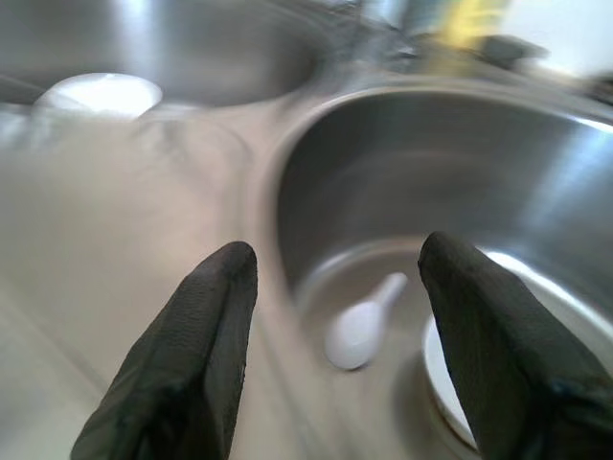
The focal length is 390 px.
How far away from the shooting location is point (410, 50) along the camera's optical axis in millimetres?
363

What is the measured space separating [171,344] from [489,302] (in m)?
0.05

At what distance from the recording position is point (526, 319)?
0.06m

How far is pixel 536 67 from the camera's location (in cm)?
41.4

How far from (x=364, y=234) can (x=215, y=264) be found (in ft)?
0.88

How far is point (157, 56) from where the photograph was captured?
499 millimetres

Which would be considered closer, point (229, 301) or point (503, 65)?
point (229, 301)

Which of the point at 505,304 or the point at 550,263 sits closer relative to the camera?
the point at 505,304

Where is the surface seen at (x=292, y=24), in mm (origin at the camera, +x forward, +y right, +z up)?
(433, -15, 224)

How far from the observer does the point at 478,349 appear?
0.07m

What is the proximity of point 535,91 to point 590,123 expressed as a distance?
0.06 metres

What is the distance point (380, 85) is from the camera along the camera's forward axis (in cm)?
31.3

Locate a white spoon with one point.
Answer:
[363,326]

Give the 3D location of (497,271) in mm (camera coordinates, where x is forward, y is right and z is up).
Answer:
(77, 38, -9)

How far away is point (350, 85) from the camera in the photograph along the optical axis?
30.2 cm

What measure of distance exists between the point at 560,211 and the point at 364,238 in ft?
0.58

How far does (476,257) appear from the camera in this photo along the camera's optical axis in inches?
3.28

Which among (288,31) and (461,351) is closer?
(461,351)
